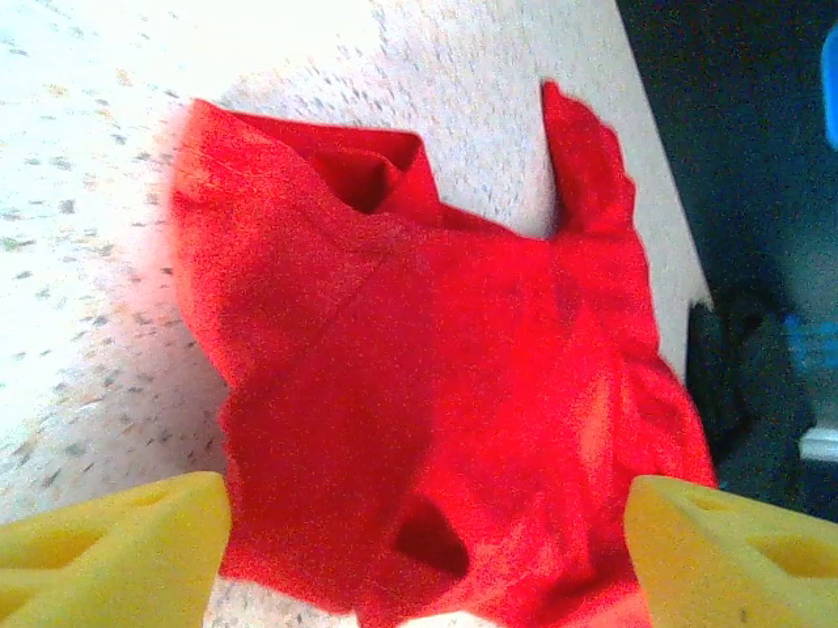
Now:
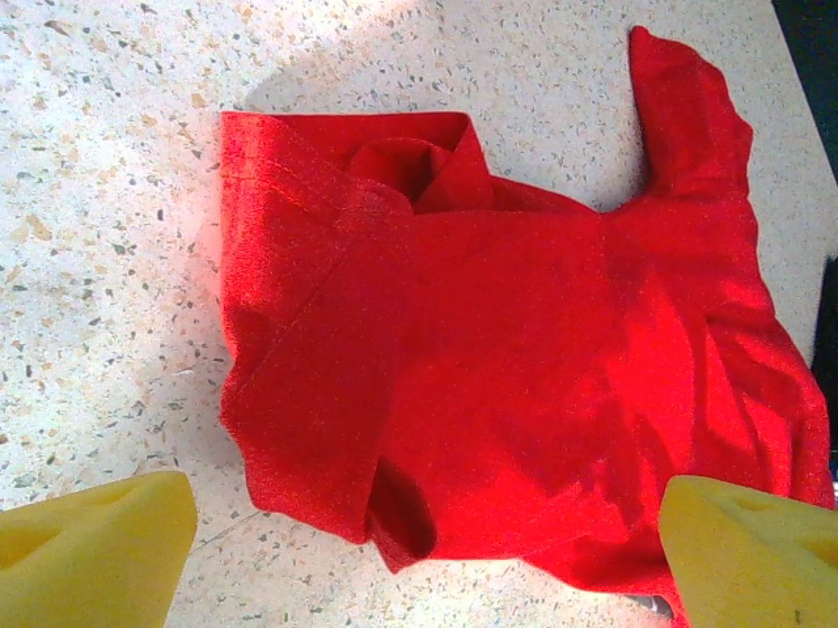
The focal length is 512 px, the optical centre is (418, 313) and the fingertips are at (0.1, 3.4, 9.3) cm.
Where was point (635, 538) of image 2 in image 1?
[565, 572]
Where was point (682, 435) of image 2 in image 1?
[601, 464]
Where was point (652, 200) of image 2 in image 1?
[571, 238]
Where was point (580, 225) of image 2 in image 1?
[534, 249]
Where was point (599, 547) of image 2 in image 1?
[538, 584]
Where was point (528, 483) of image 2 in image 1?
[485, 522]
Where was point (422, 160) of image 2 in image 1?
[374, 175]
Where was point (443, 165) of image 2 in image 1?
[396, 184]
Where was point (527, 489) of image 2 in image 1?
[485, 529]
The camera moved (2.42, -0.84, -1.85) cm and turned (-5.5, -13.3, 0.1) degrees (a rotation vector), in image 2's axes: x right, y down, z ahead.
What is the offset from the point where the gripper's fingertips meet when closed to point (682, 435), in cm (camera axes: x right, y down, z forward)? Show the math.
In image 1: (601, 464)
Lens distortion: small
Without the rotation = (601, 464) rotated by (5.5, 13.3, -0.1) degrees = (743, 426)
Disparity in x = 743 - 682 = 61 px
Pixels from centre = 743 - 418 = 325 px
Depth = (focal length × move right - pixels from centre × move ahead) / disparity = (512 × 2.42 - 325 × (-1.85)) / 61 = (1239.04 - (-601.25)) / 61 = 1840.29 / 61 = 30.2 cm
Right of the camera ≈ 15.8 cm
Down from the camera ≈ 7.3 cm
From the fingertips = (right, down, depth) - fingertips = (15.8, 7.3, 30.2) - (0.1, 3.4, 9.3) = (15.7, 3.9, 20.9) cm
Is that point where the fingertips would close? no
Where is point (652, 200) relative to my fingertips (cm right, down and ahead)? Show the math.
In image 1: (571, 238)
Lens distortion: small
Without the rotation = (571, 238) rotated by (5.5, 13.3, -0.1) degrees = (718, 175)
Disparity in x = 718 - 652 = 66 px
Pixels from centre = 718 - 418 = 300 px
Depth = (focal length × move right - pixels from centre × move ahead) / disparity = (512 × 2.42 - 300 × (-1.85)) / 66 = (1239.04 - (-555)) / 66 = 1794.04 / 66 = 27.2 cm
Right of the camera = (x - centre x) × depth / focal length = (652 - 418) × 27.2 / 512 = 12.4 cm
Down from the camera = (y - centre y) × depth / focal length = (200 - 313) × 27.2 / 512 = -6.0 cm
From the fingertips = (right, down, depth) - fingertips = (12.4, -6.0, 27.2) - (0.1, 3.4, 9.3) = (12.3, -9.4, 17.9) cm
Is that point where the fingertips would close? no
